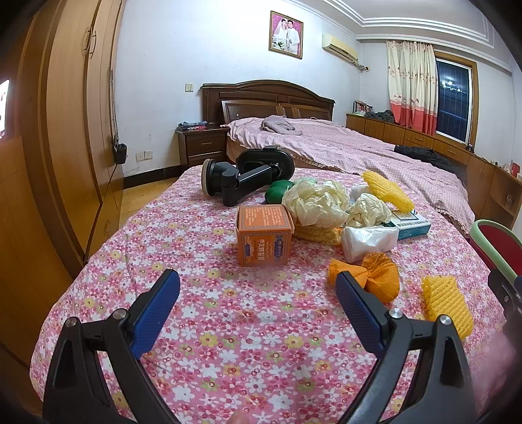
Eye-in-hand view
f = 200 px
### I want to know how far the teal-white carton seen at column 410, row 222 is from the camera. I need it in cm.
About 22.7cm.

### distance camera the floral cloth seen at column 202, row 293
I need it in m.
About 0.158m.

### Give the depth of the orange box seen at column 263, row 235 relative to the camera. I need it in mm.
About 173mm.

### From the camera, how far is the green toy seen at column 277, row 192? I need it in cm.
About 29.1cm.

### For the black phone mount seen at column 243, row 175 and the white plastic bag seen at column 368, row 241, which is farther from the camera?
The black phone mount.

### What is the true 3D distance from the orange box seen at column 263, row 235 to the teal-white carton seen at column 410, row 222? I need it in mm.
About 219mm.

